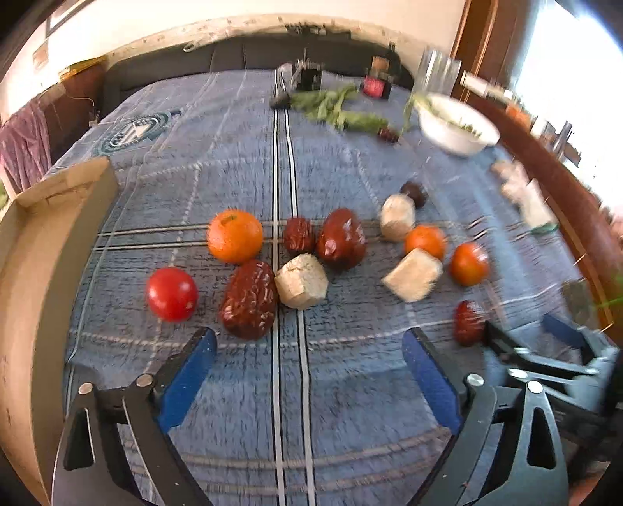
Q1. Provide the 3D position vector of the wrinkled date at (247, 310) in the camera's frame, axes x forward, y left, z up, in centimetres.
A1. [10.9, 2.9, -2.3]

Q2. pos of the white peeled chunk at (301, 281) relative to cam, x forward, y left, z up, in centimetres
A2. [12.1, 0.4, -1.0]

